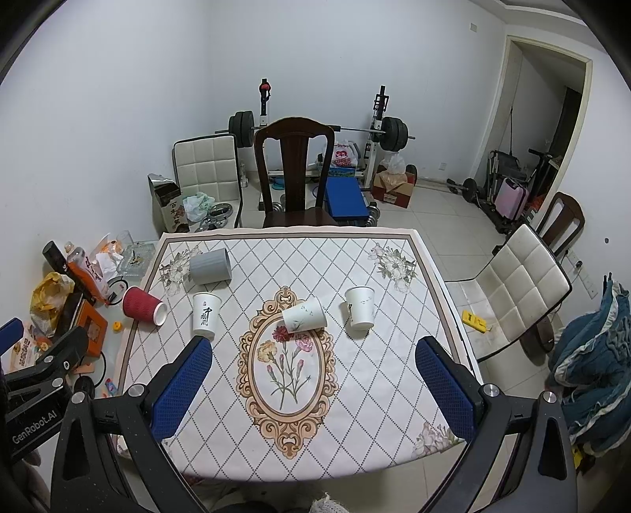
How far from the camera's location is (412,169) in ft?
7.558

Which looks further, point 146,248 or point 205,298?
point 146,248

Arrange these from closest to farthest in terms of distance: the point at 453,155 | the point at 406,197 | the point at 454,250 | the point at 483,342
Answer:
the point at 483,342
the point at 454,250
the point at 406,197
the point at 453,155

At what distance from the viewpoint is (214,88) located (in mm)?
1617

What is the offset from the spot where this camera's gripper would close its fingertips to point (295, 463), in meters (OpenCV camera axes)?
(-0.036, 0.342, 0.224)

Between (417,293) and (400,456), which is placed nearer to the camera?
(400,456)

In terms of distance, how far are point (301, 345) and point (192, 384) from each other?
0.465 m

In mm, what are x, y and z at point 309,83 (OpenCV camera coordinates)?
(-33, -1648, 1718)

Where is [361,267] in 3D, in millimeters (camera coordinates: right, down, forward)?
(140, 0, 701)

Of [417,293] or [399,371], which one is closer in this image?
[399,371]

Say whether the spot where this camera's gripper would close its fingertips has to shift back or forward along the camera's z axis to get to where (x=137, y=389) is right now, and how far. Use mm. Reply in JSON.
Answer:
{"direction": "back", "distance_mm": 67}

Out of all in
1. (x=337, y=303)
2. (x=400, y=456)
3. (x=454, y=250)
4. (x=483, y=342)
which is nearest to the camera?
(x=400, y=456)

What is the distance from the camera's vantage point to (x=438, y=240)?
6.534 feet

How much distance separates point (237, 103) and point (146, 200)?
1411mm

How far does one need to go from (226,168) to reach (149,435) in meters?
1.491

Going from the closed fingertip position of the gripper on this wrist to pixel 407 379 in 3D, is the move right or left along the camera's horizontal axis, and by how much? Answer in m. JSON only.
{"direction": "right", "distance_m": 0.214}

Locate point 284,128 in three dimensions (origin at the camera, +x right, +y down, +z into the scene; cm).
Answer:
(-14.9, -71.2, 109.7)

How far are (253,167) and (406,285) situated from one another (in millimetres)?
2179

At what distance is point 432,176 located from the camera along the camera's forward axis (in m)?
2.622

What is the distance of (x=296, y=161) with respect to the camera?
1218 mm

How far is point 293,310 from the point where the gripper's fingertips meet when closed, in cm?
40.4

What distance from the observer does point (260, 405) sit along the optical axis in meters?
0.434

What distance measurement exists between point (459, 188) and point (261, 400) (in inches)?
127.18

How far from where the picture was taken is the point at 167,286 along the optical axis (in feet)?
2.008

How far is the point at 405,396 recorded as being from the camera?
45.4 centimetres

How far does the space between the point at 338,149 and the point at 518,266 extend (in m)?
1.728

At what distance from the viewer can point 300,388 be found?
46.6 centimetres
